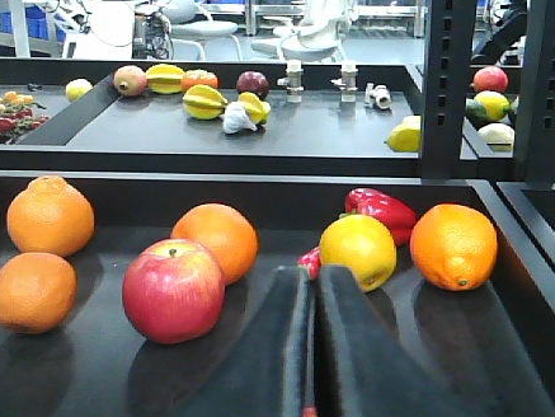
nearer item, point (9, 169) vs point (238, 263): point (238, 263)
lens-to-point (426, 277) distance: 70.1 centimeters
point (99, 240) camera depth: 83.3 centimeters
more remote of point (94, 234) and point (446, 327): point (94, 234)
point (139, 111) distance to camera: 142.4 centimeters
